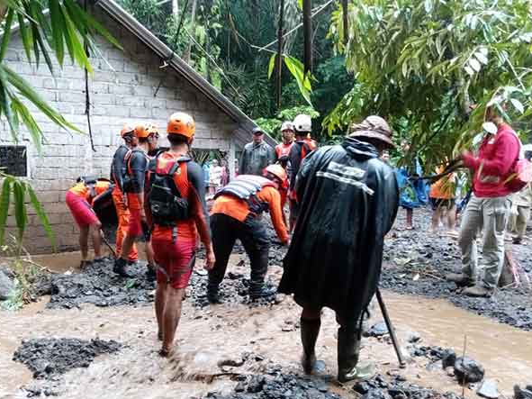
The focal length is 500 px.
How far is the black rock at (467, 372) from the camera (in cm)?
347.5
